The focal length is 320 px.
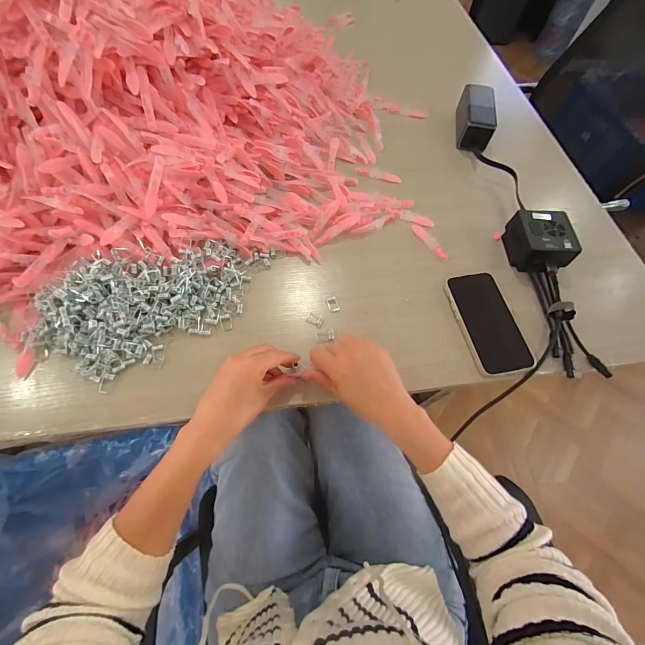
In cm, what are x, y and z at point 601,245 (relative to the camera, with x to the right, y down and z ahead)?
(45.8, -12.6, 52.7)

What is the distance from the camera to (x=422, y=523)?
43.9 cm

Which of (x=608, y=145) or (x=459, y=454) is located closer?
(x=459, y=454)

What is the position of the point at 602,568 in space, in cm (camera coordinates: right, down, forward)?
(87.8, 77.2, 100.4)

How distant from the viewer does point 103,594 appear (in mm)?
266

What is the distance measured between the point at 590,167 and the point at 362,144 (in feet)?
4.452

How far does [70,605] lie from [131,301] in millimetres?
288

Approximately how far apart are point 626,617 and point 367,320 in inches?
53.32

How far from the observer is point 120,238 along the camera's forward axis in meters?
0.422

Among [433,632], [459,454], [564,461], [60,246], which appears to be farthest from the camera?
[564,461]

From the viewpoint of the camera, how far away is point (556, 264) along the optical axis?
1.464ft

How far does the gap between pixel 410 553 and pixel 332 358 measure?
11.63 inches

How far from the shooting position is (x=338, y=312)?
1.424 ft

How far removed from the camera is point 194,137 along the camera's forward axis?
0.462 meters

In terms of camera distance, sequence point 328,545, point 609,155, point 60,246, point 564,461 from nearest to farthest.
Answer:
point 60,246 → point 328,545 → point 564,461 → point 609,155

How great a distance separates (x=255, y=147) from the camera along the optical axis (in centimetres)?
51.6

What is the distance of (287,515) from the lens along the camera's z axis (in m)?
0.430

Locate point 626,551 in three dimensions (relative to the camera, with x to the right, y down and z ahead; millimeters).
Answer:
(947, 712, 999)

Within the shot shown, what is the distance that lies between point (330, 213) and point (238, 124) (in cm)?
21.8

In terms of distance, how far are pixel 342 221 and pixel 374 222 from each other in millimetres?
55

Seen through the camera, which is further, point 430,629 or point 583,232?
point 583,232

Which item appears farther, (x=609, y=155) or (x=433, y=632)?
(x=609, y=155)

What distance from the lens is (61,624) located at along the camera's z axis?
0.802ft
